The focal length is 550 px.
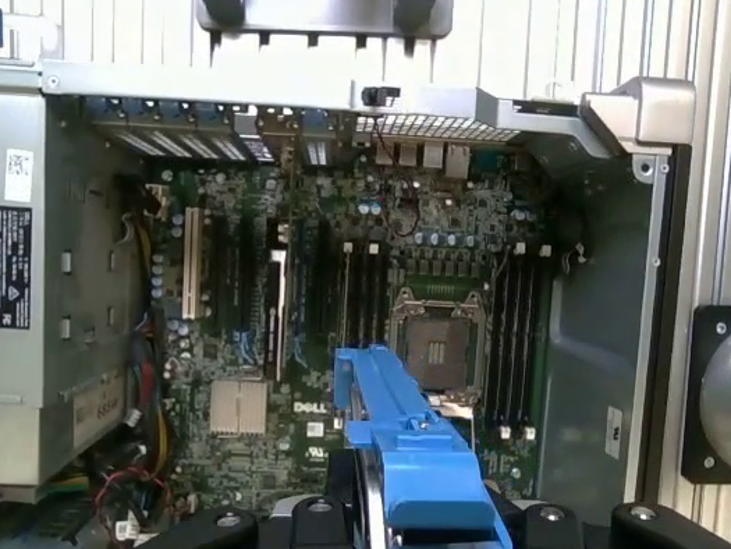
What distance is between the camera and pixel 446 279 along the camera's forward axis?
448 millimetres

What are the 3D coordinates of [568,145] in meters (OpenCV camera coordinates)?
(0.121, -0.076, 0.335)

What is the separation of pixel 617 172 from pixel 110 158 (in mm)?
323

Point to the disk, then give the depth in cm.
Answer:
[412,452], 11.9 cm

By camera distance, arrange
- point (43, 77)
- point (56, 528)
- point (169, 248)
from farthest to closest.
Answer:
1. point (169, 248)
2. point (56, 528)
3. point (43, 77)

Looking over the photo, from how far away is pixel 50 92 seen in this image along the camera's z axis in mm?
278

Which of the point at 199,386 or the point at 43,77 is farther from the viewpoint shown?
the point at 199,386

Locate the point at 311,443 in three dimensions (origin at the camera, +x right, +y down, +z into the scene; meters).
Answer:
(-0.045, 0.139, 0.445)

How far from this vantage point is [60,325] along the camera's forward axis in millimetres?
305

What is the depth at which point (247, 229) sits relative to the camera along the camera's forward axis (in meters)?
0.437

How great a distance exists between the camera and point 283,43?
45.7cm

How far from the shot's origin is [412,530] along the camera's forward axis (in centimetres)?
10.5

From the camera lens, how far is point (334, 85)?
28.9cm

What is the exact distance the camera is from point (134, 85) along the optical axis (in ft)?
0.923

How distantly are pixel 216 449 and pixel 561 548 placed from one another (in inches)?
15.38

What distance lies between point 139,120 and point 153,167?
0.113 m

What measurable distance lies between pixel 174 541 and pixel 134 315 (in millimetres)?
350

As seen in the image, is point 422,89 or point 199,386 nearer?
point 422,89
